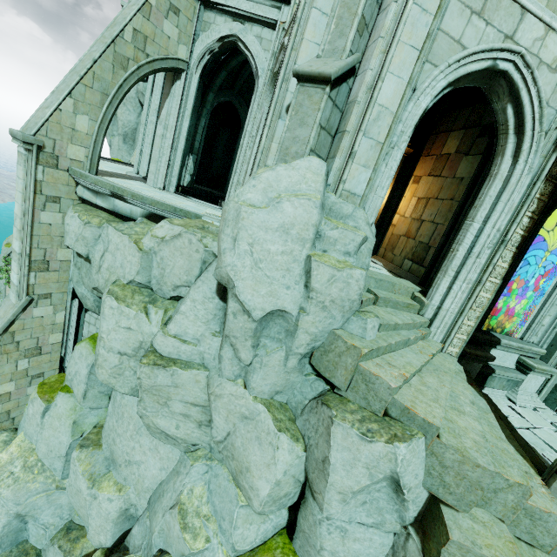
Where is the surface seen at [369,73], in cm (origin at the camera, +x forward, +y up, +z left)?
(474, 349, -155)

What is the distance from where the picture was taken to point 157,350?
5965 mm

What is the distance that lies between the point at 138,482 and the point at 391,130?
10.1 m

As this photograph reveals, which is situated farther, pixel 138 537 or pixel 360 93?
pixel 138 537

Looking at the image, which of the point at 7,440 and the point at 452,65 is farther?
the point at 7,440

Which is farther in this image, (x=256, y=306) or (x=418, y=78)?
(x=418, y=78)

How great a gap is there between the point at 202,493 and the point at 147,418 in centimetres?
212

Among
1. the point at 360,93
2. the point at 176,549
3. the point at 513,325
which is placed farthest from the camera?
the point at 513,325

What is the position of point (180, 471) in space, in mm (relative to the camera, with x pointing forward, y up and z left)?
(6594, -4564, 2318)

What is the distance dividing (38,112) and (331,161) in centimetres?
847

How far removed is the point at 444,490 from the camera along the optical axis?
160 inches

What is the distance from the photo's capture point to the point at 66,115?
25.8ft

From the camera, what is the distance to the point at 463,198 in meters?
7.58

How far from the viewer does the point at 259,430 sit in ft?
16.9

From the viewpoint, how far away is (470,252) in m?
6.51

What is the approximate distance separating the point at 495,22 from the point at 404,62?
194 cm

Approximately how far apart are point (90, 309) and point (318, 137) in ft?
31.7

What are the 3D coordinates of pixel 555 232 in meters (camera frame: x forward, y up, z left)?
(8.84, 1.45, -8.79)

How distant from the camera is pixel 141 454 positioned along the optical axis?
7.24m

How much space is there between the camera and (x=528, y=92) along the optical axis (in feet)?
17.7

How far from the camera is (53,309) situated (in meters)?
9.73

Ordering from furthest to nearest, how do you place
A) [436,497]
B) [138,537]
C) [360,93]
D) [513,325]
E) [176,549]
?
[513,325]
[138,537]
[176,549]
[360,93]
[436,497]

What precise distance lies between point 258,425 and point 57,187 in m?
8.93
